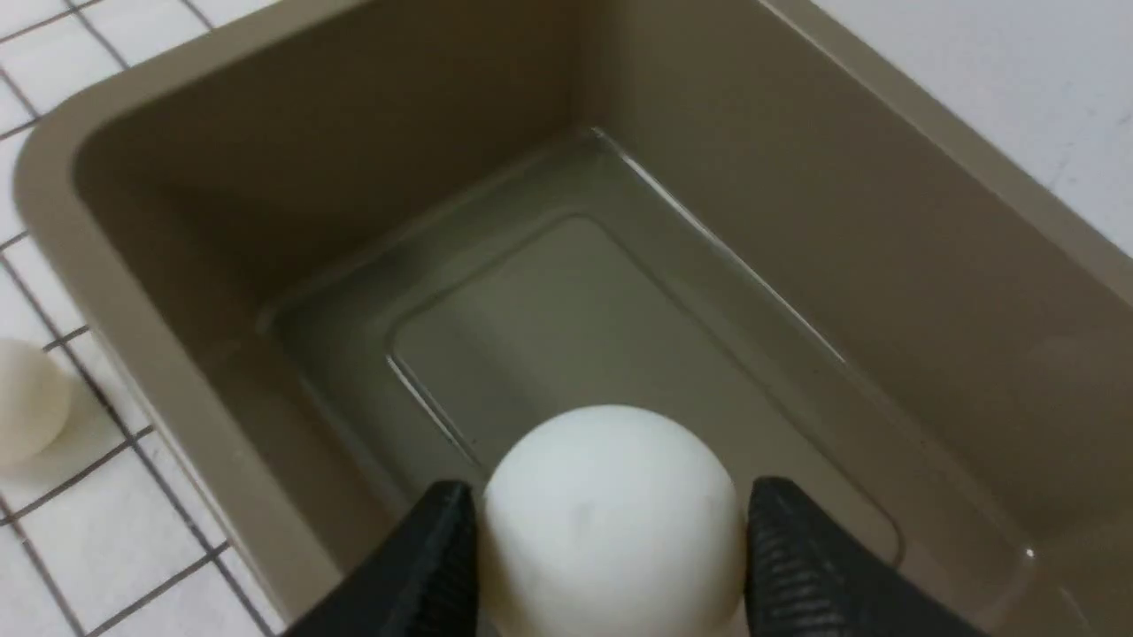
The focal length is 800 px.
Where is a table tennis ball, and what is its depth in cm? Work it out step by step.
Position in the image: (612, 523)
Endpoints: (481, 521), (742, 521)
Size in the image = 742 - 481 = 261 px
True size: about 3.6 cm
Distance from the camera = focal length * true size / size in the image = 800 * 3.6 / 261 = 11.0 cm
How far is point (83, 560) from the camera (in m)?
0.24
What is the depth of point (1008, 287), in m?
0.24
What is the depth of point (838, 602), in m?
0.08
